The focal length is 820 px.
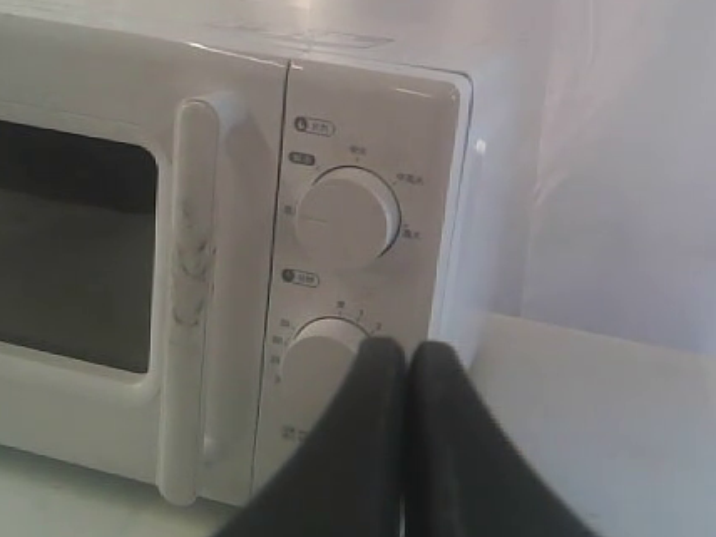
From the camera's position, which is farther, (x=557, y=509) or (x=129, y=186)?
(x=129, y=186)

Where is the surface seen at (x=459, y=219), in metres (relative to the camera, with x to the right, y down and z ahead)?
(0.050, -0.024, 0.405)

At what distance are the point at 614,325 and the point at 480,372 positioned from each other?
0.243m

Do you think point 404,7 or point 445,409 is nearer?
point 445,409

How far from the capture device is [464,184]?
40.1cm

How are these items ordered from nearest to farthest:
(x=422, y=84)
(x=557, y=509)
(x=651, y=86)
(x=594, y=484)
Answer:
(x=557, y=509) < (x=422, y=84) < (x=594, y=484) < (x=651, y=86)

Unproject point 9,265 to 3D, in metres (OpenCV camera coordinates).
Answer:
(-0.193, -0.003, 0.477)

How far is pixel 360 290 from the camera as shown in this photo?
394 mm

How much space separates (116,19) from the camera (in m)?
0.439

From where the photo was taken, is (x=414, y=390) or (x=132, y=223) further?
(x=132, y=223)

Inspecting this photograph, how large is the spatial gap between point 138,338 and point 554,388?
336 millimetres

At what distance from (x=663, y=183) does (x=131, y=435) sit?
0.549 meters

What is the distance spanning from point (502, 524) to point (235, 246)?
0.331 m

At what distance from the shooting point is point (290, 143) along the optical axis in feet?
1.245

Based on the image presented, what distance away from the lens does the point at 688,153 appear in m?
0.765

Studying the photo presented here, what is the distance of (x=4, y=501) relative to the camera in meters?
0.477

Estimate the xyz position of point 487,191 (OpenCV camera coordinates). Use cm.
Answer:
(8.3, -4.9, 52.2)

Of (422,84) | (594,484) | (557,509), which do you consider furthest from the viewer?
(594,484)

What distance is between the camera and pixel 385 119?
14.26 inches

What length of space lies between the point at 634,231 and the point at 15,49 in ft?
1.957

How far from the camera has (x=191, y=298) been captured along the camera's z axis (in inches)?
15.15

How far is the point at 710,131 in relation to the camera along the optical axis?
753 millimetres

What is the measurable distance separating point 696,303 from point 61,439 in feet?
1.966
